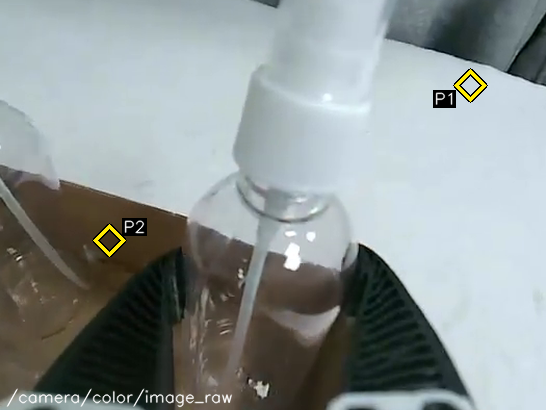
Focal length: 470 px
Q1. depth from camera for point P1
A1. The camera is separated from point P1 by 14.5 inches.

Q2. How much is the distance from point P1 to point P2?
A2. distance from point P1 to point P2 is roughly 11.8 inches

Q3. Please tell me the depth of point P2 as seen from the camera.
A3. In camera coordinates, point P2 has a depth of 7.8 inches.

